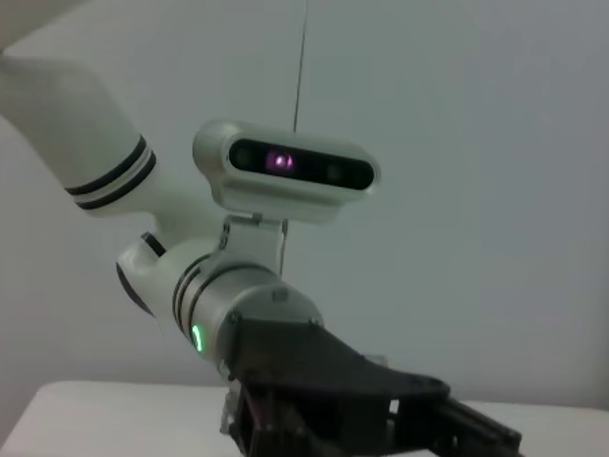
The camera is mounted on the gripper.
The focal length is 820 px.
point (244, 29) camera depth = 74 cm
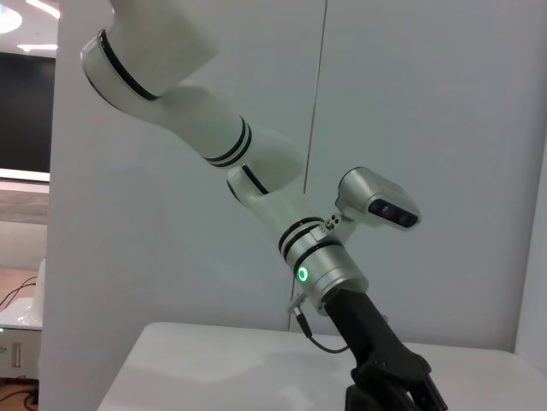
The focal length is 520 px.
point (479, 80) camera depth = 76 cm
